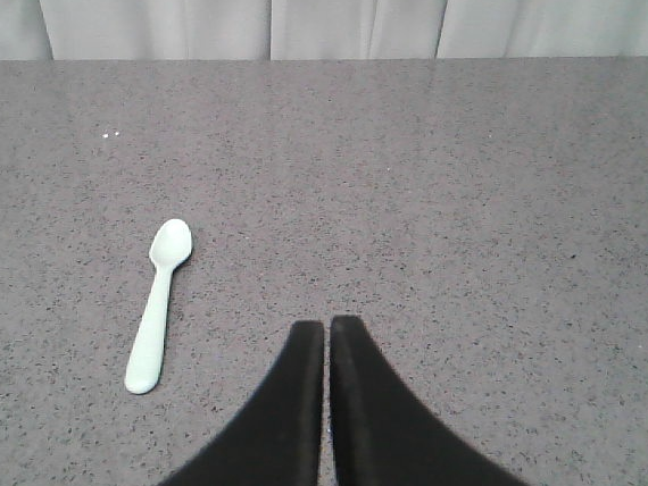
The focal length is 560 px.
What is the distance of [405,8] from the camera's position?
72.0cm

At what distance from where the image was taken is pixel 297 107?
653mm

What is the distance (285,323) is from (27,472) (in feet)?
0.597

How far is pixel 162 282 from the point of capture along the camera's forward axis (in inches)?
16.94

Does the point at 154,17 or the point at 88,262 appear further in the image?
the point at 154,17

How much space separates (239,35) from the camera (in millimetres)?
722

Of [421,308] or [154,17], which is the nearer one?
[421,308]

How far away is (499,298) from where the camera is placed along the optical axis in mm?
450

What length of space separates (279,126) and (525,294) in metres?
0.319

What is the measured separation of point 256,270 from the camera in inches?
18.07

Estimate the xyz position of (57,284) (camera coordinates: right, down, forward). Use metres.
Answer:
(-0.205, 0.032, 0.438)

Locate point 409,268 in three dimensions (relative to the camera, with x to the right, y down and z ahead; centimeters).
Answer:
(7.1, 2.1, 46.8)

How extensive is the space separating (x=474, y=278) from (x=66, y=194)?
1.213ft

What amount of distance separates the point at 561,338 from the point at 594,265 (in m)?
0.094

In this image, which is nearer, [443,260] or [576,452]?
[576,452]

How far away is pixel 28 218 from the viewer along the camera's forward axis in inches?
19.34

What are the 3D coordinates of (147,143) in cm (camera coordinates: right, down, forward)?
(-18.4, -10.4, 58.4)

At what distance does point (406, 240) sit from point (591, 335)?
16.0 cm

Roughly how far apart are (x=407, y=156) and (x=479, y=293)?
19.4 centimetres

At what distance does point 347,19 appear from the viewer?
2.401ft

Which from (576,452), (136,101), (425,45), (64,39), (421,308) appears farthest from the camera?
(425,45)

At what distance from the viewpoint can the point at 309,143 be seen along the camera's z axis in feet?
1.967

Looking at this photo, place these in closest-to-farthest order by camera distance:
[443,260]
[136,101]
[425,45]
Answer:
[443,260]
[136,101]
[425,45]
